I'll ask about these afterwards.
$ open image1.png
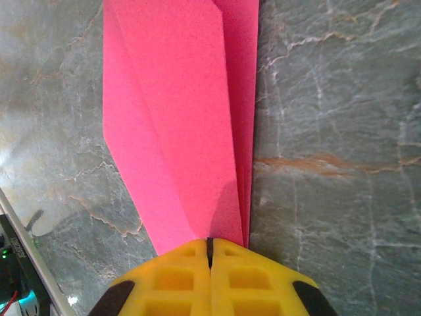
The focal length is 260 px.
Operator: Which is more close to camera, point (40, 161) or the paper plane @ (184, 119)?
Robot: paper plane @ (184, 119)
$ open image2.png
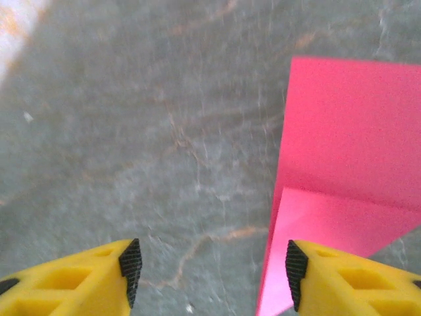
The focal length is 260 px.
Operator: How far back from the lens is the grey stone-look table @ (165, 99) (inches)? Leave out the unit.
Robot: 11.2
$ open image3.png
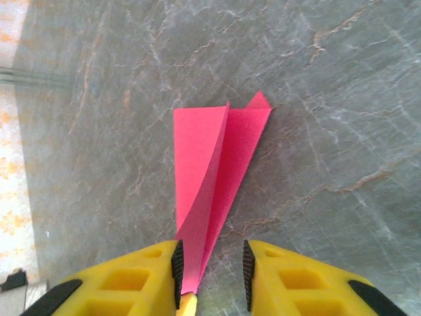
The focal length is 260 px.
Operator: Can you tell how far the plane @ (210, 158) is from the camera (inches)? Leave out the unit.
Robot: 6.9
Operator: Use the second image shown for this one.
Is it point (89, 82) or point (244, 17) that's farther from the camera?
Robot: point (89, 82)
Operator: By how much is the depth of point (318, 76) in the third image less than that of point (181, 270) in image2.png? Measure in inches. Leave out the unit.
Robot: 3.1
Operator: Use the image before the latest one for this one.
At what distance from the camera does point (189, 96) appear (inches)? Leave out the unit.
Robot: 10.7
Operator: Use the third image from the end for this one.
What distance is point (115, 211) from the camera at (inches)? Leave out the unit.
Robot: 5.7
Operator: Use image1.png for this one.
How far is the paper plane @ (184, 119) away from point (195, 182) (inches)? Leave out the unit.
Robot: 0.9
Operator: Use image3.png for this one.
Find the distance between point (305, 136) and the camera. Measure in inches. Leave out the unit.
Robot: 5.2
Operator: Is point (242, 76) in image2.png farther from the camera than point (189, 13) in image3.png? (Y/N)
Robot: Y
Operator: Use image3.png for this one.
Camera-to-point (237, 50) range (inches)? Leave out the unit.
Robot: 6.3
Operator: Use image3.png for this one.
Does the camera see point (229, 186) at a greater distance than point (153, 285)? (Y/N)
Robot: Y
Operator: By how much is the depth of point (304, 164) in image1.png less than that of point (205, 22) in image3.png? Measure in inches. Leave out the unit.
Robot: 4.2
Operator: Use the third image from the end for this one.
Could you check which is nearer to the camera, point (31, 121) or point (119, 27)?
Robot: point (119, 27)
